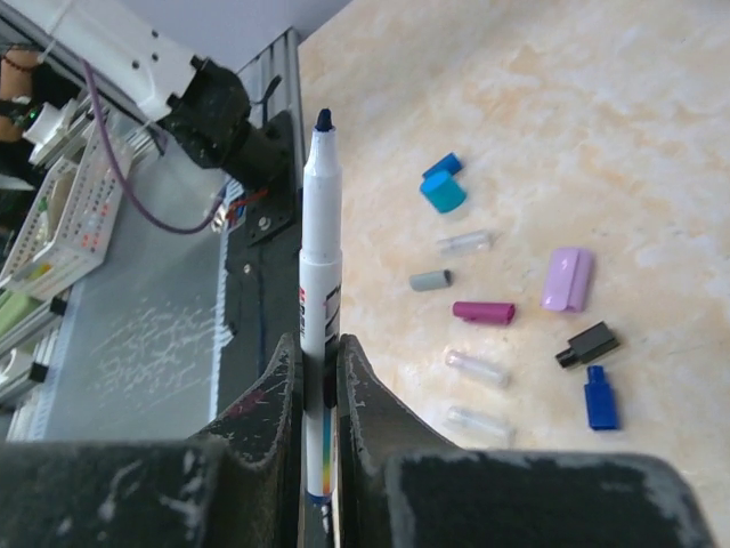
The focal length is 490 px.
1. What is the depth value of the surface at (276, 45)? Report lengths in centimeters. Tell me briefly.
The estimated depth of the surface at (276, 45) from the camera is 76 cm.
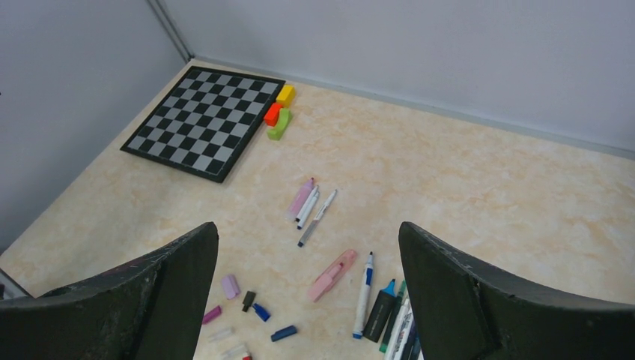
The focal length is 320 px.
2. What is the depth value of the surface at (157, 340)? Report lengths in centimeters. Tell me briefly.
The estimated depth of the surface at (157, 340) from the camera is 9 cm.
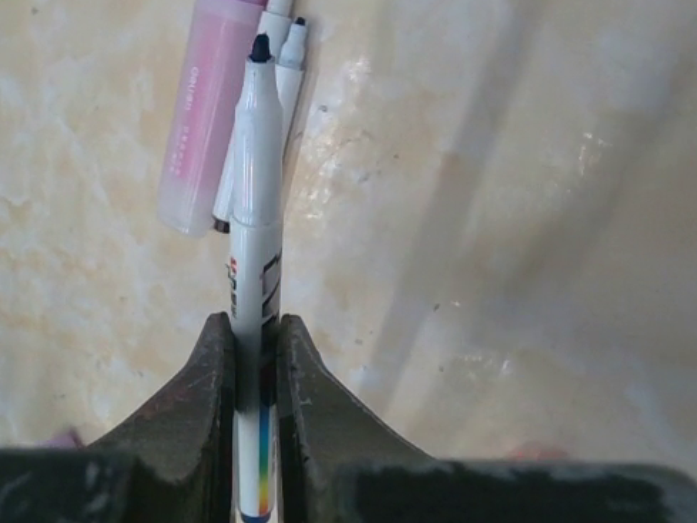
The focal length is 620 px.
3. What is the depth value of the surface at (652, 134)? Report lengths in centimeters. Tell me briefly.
The estimated depth of the surface at (652, 134) from the camera is 14 cm.
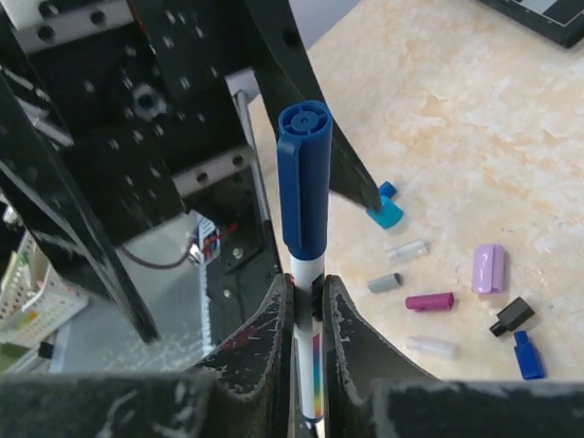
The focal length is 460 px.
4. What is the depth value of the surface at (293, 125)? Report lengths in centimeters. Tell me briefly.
The estimated depth of the surface at (293, 125) from the camera is 10 cm.
